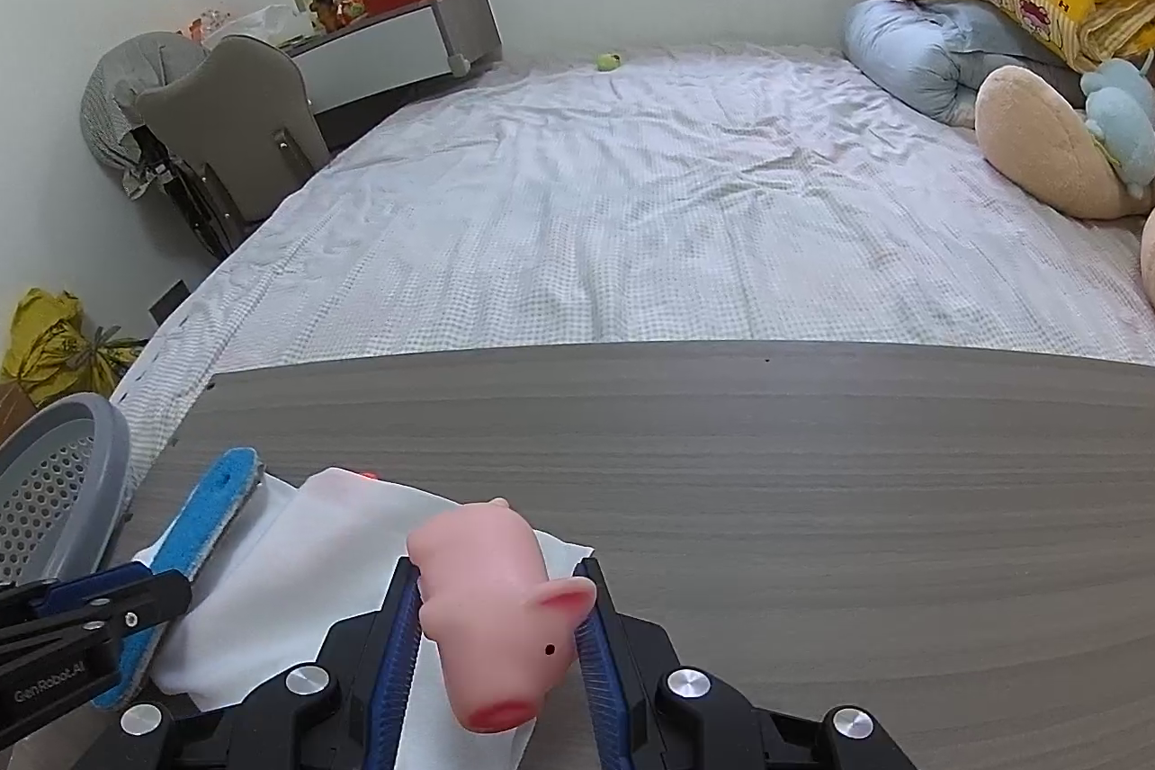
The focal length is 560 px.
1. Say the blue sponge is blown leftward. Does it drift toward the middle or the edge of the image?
the edge
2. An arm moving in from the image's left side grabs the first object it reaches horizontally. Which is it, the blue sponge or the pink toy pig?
the blue sponge
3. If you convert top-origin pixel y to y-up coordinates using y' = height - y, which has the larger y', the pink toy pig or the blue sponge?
the blue sponge
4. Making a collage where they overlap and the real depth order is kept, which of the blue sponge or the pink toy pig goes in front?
the pink toy pig
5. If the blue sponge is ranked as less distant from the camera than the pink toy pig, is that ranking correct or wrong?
wrong
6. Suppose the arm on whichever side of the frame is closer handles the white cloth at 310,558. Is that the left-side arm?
yes
